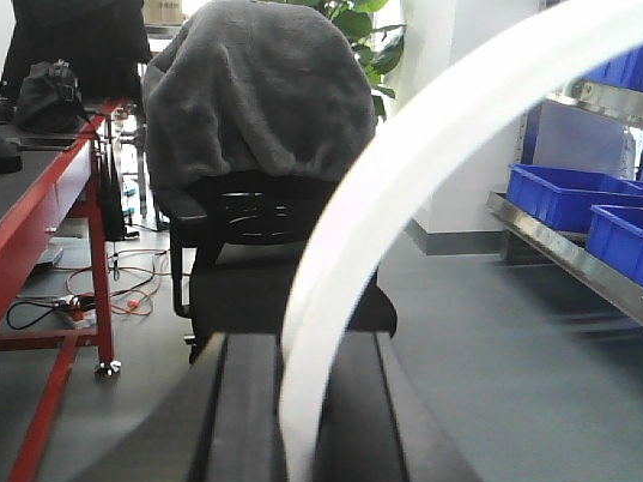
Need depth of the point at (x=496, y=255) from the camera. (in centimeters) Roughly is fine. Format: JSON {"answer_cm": 278}
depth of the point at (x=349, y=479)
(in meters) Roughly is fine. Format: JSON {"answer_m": 0.07}
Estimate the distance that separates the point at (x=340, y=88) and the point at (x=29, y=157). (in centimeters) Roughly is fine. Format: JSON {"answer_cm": 84}
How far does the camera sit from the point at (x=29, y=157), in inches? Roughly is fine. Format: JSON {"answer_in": 52}
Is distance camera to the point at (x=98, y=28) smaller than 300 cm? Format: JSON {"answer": true}
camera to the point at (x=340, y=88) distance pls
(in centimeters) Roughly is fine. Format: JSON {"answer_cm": 168}
